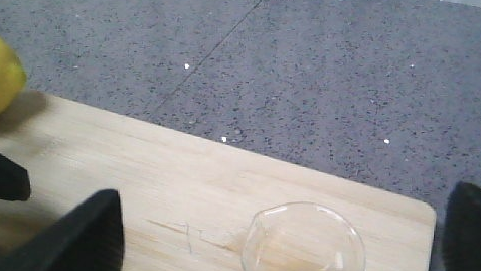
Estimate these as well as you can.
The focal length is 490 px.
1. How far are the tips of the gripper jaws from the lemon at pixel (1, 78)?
27.4 centimetres
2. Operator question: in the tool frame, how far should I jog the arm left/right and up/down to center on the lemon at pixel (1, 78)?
18.2 centimetres left / 3.5 centimetres down
